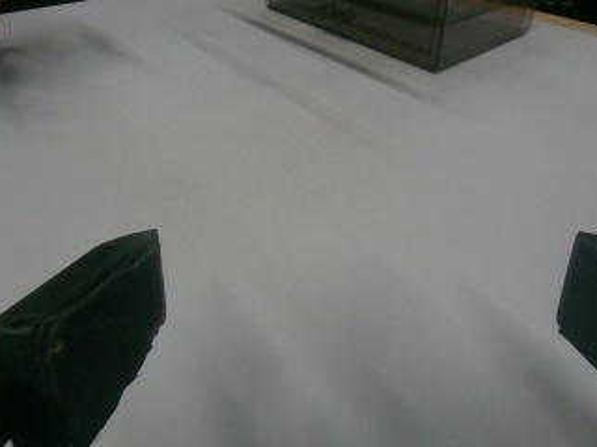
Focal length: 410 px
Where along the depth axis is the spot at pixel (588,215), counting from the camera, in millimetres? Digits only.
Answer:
188
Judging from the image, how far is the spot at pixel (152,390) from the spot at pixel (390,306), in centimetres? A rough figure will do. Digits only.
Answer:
9
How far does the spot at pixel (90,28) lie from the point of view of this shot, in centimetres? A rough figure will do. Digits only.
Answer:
41
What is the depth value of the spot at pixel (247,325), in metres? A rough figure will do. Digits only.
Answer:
0.16
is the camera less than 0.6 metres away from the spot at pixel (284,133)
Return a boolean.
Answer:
True
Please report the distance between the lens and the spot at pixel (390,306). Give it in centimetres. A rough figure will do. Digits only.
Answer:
16
